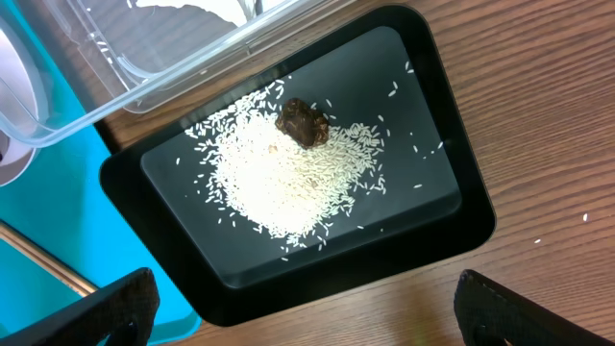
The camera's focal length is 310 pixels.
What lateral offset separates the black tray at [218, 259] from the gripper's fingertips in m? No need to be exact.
Left: 0.09 metres
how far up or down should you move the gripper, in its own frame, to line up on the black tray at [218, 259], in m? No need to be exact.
Down: 0.14 metres
